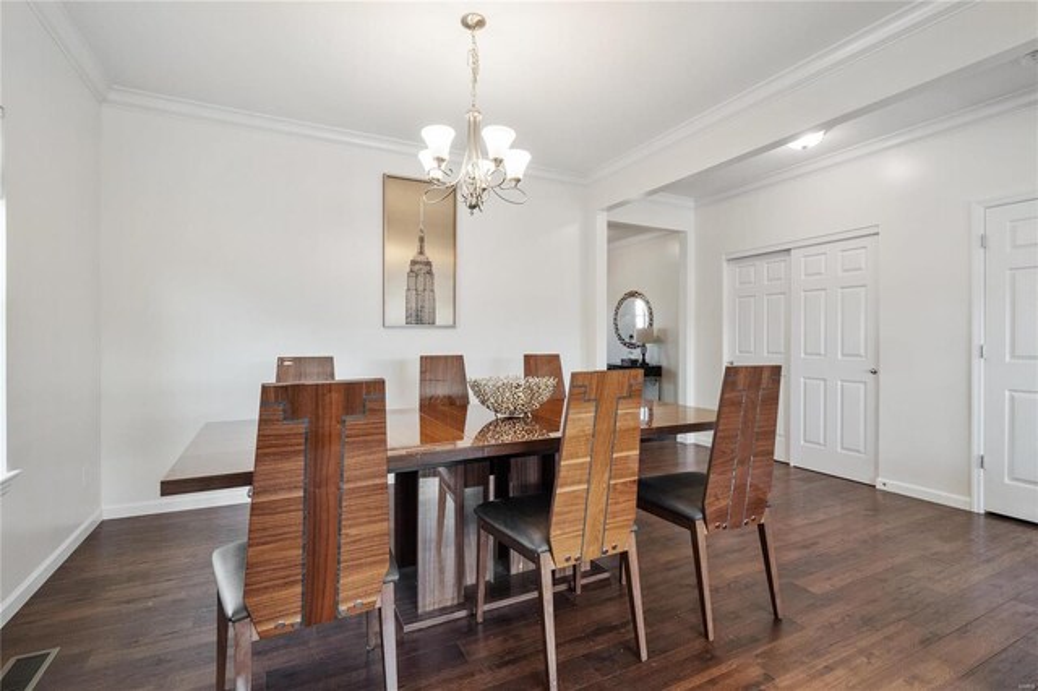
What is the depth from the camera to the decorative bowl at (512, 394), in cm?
209.2
